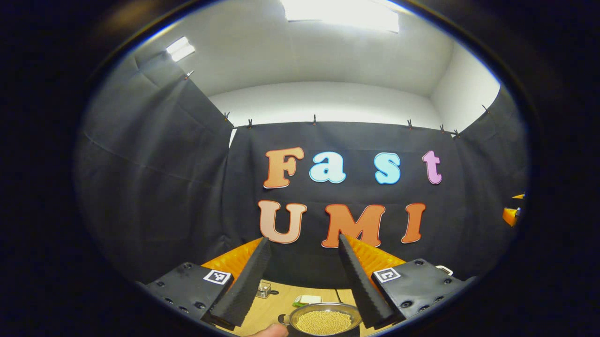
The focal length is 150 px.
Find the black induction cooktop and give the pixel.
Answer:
[299, 333]

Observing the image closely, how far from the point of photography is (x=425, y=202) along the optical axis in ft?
1.96

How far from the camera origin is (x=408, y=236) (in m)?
0.57

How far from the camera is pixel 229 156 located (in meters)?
0.88
